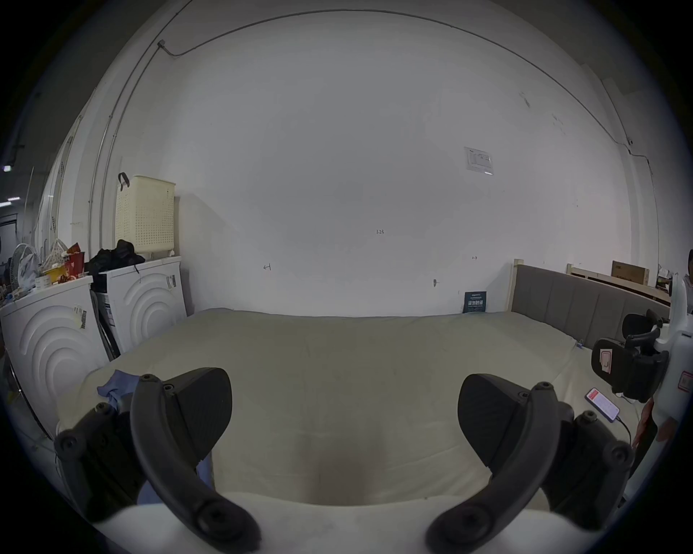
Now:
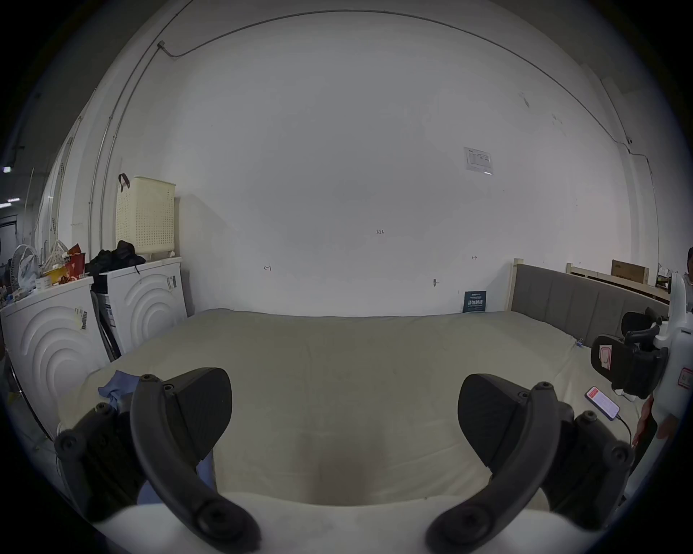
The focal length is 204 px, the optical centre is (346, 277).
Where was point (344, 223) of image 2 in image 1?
[344, 222]
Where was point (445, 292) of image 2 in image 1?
[445, 292]
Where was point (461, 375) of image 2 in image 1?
[461, 375]
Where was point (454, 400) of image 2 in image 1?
[454, 401]
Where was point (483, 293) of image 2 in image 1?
[483, 294]
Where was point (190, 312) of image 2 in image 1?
[189, 311]
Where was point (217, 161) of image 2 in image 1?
[217, 160]
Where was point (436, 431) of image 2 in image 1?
[435, 432]
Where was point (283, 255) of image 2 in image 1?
[283, 254]
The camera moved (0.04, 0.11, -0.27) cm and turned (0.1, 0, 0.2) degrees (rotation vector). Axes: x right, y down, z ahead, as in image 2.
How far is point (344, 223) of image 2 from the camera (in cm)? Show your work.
Same point in image 1: (344, 222)
Lens distortion: small
Corrected for the turn = (344, 222) rotated by (-0.1, 0, -0.2) degrees = (344, 222)
Shift in y = 222 − 223 = -1 px, too small to triangulate
Depth ≈ 108.0 cm
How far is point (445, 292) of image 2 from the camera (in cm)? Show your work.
Same point in image 1: (445, 292)
Lens distortion: too large to triangulate
Depth ≈ 113.9 cm
